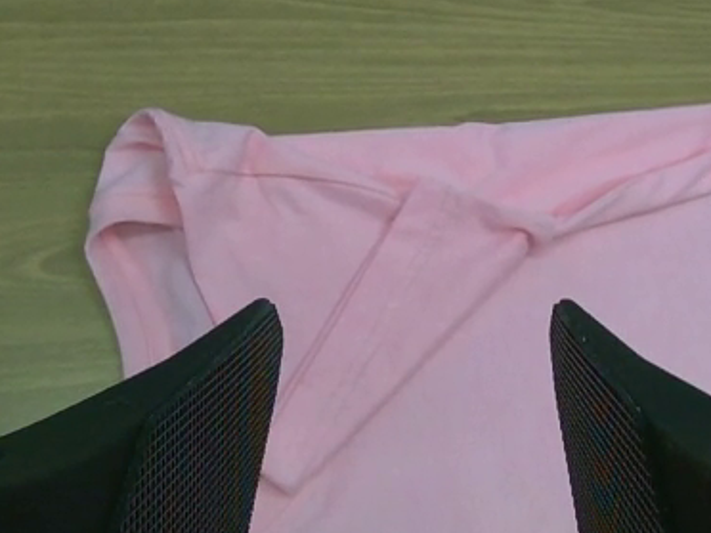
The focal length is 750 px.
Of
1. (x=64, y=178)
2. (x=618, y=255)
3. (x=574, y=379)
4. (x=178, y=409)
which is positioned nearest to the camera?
(x=178, y=409)

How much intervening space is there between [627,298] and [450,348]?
0.109 m

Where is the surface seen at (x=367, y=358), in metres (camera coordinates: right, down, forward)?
(0.007, 0.044, 0.368)

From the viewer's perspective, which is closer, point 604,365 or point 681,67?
point 604,365

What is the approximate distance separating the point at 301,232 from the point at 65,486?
31.8 cm

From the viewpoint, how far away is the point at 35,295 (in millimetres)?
359

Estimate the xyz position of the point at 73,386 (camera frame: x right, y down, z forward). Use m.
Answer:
(-0.122, 0.052, 0.346)

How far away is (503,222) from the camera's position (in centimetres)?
40.6

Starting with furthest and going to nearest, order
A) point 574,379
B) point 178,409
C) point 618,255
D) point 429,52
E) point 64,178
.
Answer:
point 429,52 > point 618,255 > point 64,178 > point 574,379 > point 178,409

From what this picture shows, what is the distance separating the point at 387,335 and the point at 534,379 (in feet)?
0.259

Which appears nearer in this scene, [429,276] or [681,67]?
[429,276]

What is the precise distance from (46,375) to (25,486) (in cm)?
30.3

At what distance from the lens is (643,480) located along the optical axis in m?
0.080

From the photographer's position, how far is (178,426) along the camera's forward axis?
0.316 feet

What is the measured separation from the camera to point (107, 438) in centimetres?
8.6

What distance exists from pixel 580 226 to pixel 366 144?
12.9 cm

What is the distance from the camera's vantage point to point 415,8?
45.5cm

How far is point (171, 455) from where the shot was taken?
94 millimetres

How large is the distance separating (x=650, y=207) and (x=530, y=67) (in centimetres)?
11.4

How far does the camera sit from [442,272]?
390 millimetres

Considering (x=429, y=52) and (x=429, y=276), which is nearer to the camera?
(x=429, y=276)

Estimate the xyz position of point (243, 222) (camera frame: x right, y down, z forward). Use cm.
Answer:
(-5.5, -2.2, 38.2)

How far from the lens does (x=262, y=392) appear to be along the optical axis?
0.450 feet
